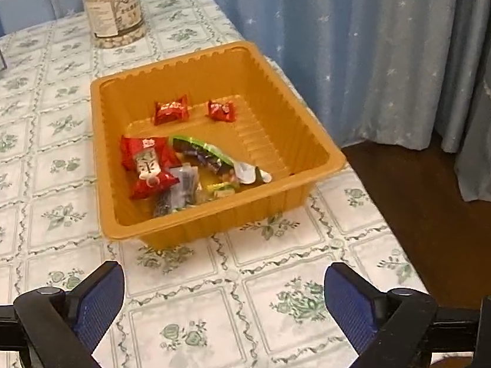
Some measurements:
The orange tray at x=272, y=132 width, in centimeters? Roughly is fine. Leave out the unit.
21
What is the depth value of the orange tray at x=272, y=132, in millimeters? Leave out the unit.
496
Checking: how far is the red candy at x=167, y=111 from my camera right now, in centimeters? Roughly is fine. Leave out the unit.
55
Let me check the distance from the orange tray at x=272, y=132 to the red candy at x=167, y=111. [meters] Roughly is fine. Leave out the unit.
0.14
